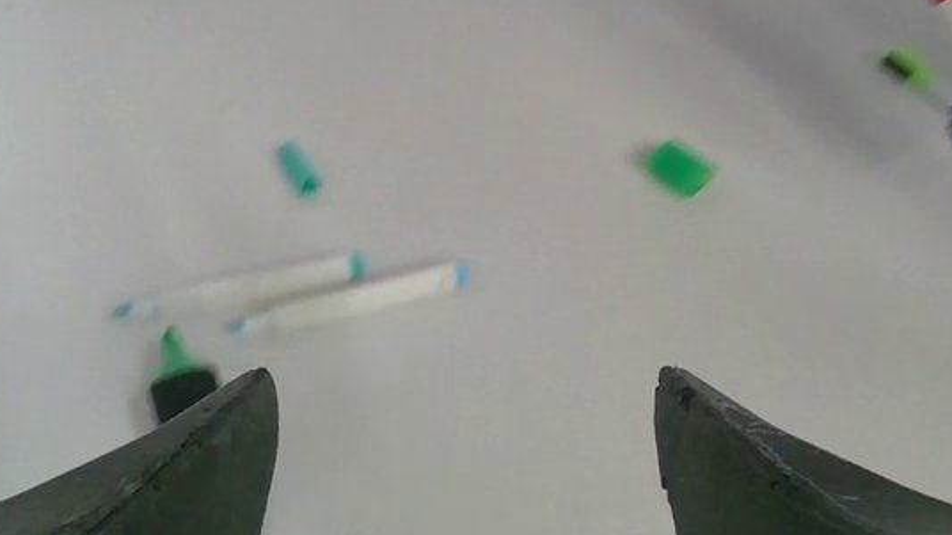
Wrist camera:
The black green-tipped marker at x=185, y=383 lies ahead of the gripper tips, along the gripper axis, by 88 millimeters.
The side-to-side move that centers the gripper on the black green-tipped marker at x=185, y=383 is 114 millimeters left.
